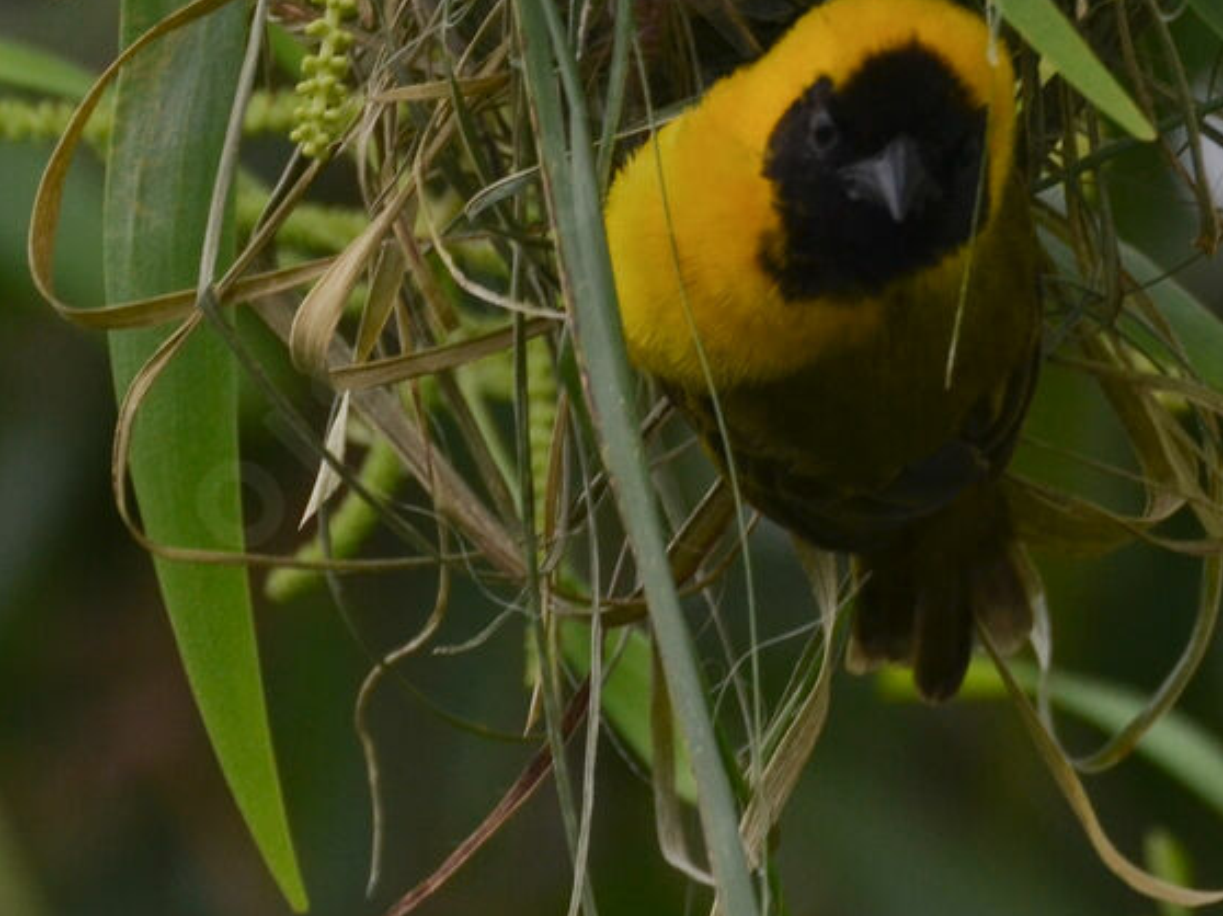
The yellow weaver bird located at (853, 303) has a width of 4.9 cm.
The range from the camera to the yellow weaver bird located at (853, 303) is 46.2 cm.
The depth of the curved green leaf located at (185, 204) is 42.4 cm.
